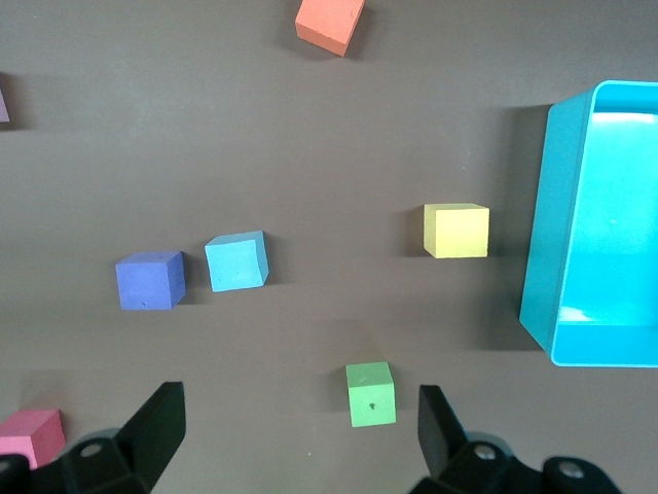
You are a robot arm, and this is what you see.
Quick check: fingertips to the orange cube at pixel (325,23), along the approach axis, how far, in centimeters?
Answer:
29.8 cm.
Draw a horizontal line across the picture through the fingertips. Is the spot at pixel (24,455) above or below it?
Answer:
Below.
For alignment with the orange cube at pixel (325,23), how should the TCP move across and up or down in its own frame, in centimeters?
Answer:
Right: 0.7 cm, up: 27.1 cm.
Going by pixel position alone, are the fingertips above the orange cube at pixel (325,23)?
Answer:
No.
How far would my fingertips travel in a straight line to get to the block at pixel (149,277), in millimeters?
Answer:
382 mm.
